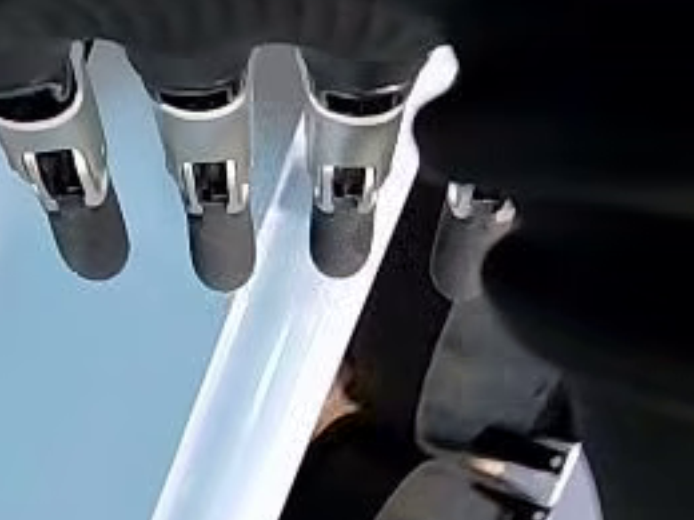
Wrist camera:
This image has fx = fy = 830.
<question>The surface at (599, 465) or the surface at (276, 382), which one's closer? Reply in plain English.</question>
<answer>The surface at (599, 465) is in front.</answer>
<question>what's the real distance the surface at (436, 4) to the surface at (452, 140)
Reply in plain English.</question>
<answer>Just about 0.4 in.</answer>
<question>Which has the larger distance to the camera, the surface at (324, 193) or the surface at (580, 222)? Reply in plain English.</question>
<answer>Looks like the surface at (324, 193).</answer>
